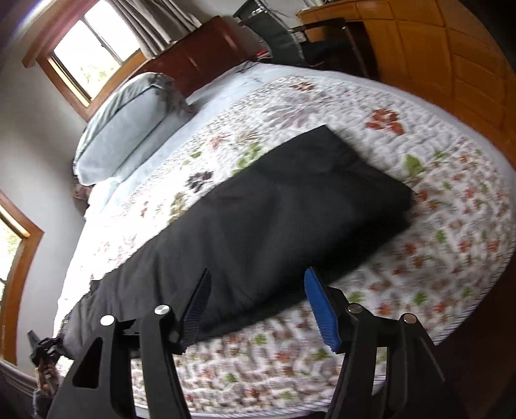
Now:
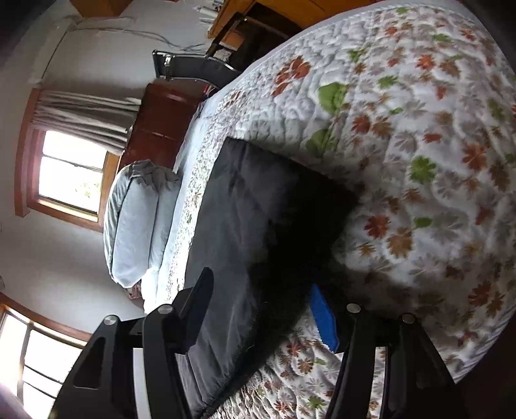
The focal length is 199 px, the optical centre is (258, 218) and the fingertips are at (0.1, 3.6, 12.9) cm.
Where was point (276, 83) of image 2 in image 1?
[371, 117]
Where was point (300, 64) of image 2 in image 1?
[395, 120]
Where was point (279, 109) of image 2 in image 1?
[370, 140]
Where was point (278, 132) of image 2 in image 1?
[364, 154]
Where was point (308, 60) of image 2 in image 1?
[402, 123]
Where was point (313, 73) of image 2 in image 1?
[406, 139]
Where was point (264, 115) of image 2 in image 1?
[352, 132]
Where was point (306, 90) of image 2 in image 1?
[397, 145]
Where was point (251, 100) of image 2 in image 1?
[334, 106]
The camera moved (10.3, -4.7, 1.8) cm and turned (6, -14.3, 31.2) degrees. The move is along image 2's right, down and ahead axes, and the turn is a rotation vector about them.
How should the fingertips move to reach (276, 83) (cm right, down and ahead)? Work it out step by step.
Match in image 1: (371, 117)
Lens distortion: too large to triangulate
Depth by eye ≈ 20.4 cm
Right of the camera ≈ 2.2 cm
Down from the camera ≈ -16.8 cm
Offset = (right, down, depth) - fingertips = (2.2, -16.8, 20.4) - (0.1, 3.6, 12.9) = (2.1, -20.4, 7.5) cm
Would the fingertips close on that exact spot? no
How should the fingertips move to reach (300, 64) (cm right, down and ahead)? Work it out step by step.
Match in image 1: (395, 120)
Lens distortion: too large to triangulate
Depth by eye ≈ 16.5 cm
Right of the camera ≈ 4.6 cm
Down from the camera ≈ -17.0 cm
Offset = (right, down, depth) - fingertips = (4.6, -17.0, 16.5) - (0.1, 3.6, 12.9) = (4.5, -20.6, 3.6) cm
Would the fingertips close on that exact spot? no
